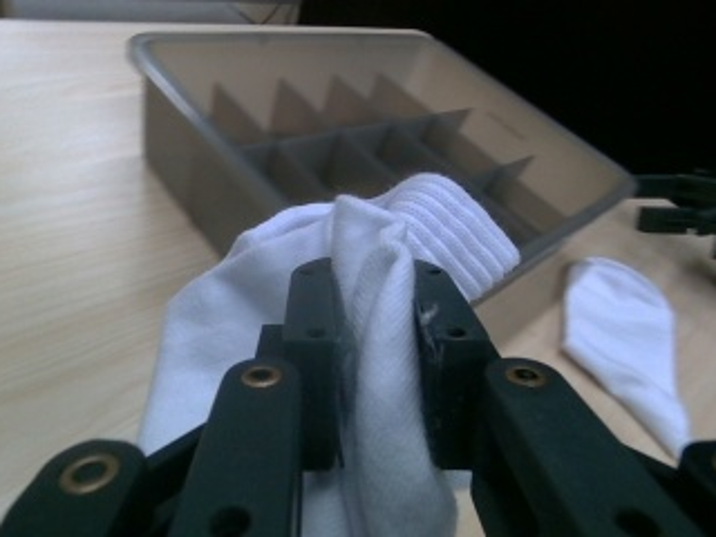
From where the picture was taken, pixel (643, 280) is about 42 cm away.
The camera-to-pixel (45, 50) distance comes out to 36 cm.
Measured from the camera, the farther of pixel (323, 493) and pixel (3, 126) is pixel (3, 126).
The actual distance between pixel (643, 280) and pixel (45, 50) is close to 51 cm.
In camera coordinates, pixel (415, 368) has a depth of 8 cm.
